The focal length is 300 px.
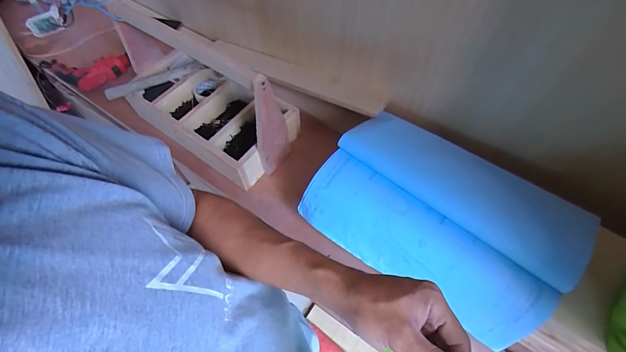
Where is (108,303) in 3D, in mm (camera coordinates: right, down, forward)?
(-114, 71, 169)

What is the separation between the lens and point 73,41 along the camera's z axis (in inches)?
43.11

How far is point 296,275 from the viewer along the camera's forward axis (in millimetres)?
300

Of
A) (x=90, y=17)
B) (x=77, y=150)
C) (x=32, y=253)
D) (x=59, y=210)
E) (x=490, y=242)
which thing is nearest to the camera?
(x=32, y=253)

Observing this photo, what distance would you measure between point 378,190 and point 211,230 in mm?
406

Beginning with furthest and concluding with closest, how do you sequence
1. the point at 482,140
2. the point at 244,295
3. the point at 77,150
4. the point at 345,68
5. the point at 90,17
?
the point at 90,17
the point at 345,68
the point at 482,140
the point at 244,295
the point at 77,150

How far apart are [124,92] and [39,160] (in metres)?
0.761

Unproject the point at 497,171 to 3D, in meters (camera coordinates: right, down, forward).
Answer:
(0.395, -0.009, 0.645)

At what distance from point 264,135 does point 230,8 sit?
0.453m

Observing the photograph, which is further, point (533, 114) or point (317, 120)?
point (317, 120)

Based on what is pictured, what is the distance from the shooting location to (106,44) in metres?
1.113

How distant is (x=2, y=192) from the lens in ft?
0.536

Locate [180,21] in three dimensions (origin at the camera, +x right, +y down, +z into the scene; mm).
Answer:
(-484, -563, 1103)

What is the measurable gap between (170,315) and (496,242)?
0.581 meters

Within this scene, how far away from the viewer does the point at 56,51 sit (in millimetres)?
1094

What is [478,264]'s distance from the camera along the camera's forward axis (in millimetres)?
586

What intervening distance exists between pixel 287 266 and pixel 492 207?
0.487 metres

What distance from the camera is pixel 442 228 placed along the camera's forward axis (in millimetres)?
617

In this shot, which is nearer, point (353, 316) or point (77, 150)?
point (77, 150)

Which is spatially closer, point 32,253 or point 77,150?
point 32,253

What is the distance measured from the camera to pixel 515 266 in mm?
557

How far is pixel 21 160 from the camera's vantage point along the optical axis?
0.576 ft

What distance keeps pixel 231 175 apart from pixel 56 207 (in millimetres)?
580
